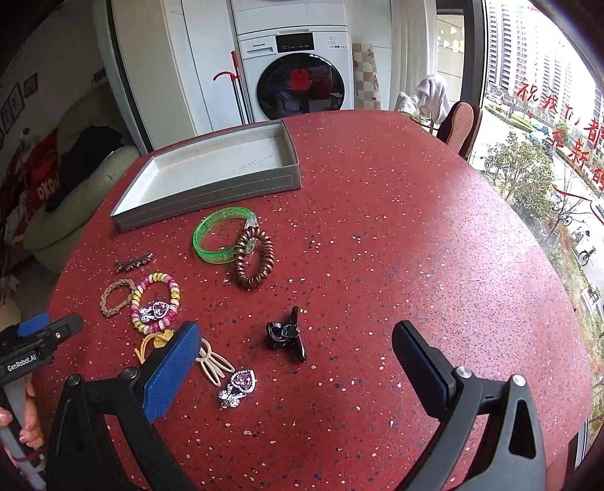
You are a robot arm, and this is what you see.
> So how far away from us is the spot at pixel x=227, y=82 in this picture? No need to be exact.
About 99 centimetres
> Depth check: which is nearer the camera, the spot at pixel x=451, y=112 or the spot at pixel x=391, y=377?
The spot at pixel x=391, y=377
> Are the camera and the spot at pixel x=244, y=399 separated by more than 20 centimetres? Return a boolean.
False
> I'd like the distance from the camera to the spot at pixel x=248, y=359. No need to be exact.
About 16 centimetres
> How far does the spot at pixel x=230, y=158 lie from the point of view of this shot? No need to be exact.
About 38 centimetres
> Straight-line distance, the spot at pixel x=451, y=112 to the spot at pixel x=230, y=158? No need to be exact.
About 78 centimetres
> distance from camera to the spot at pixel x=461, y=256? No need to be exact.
About 20 centimetres
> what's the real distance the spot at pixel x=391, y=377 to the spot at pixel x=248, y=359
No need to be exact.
About 11 centimetres
